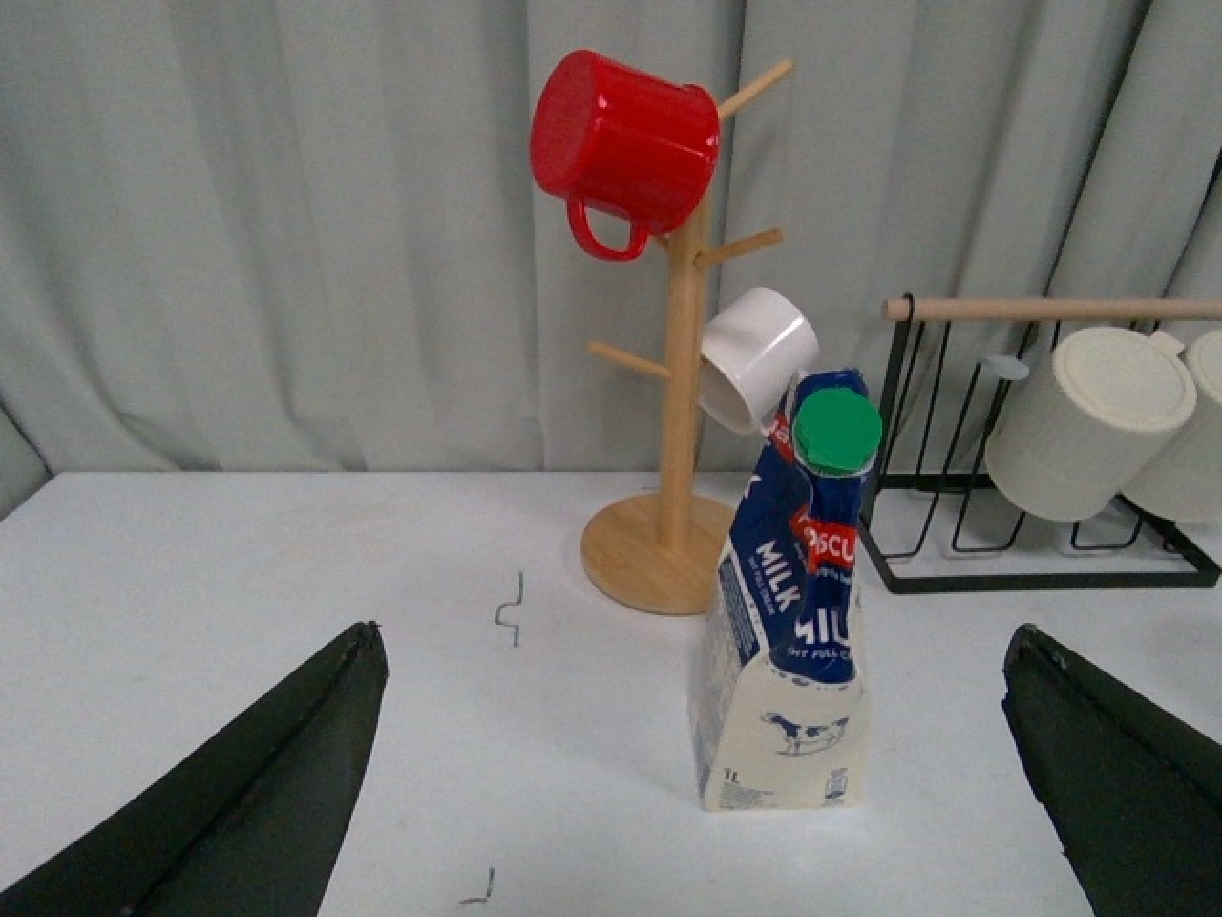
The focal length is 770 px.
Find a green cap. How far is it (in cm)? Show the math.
Location: (837, 425)
Endpoints: (793, 430), (881, 430)
Size in pixels = 881 - 793 = 88 px
Physical size ≈ 3.0 cm
Distance = focal length × physical size / size in pixels = 770 × 3.0 / 88 = 26.2 cm
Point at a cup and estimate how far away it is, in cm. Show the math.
Location: (625, 142)
Endpoints: (588, 252), (646, 74)
Size in pixels = √((646 - 588)² + (252 - 74)²) = 187 px
Physical size ≈ 8.4 cm
Distance = focal length × physical size / size in pixels = 770 × 8.4 / 187 = 34.6 cm
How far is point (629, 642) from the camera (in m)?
0.463
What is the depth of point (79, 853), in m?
0.062
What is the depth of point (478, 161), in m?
0.475
